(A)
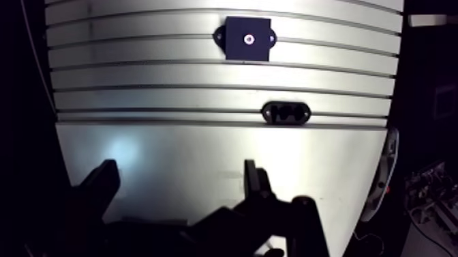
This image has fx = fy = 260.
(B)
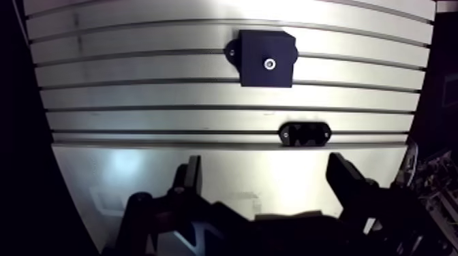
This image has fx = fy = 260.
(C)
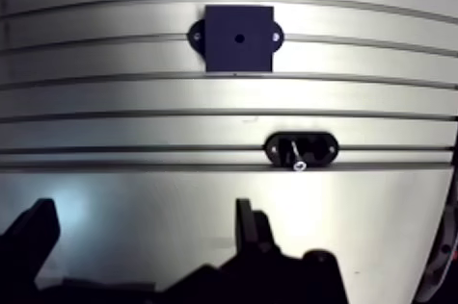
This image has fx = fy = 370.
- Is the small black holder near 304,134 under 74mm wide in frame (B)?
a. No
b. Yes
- b
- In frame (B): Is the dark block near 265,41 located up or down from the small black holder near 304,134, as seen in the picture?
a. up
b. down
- a
